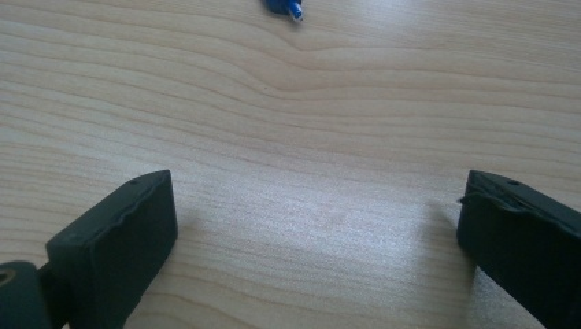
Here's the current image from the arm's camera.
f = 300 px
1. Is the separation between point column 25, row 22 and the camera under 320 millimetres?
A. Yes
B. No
A.
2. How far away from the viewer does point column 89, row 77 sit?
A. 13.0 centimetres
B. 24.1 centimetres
A.
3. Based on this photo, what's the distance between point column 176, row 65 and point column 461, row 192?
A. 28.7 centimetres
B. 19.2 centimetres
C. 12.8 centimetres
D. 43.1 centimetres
C.
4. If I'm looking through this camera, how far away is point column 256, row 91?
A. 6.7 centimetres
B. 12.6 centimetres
B.
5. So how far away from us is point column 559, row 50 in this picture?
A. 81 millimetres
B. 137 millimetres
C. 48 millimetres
B.
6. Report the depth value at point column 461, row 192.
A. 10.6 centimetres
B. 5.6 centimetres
A.
